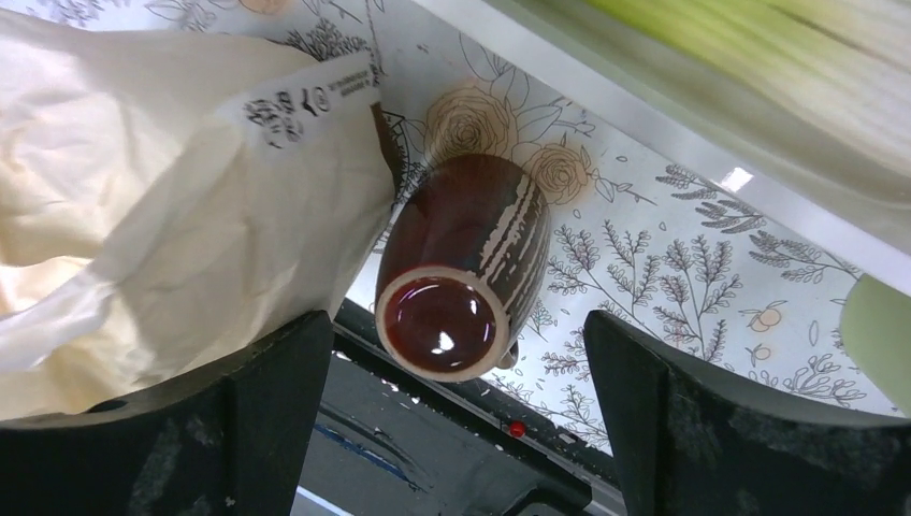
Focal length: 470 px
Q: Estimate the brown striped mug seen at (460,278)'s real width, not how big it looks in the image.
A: Something like 5 cm.
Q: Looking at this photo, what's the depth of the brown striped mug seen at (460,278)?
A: Roughly 13 cm.
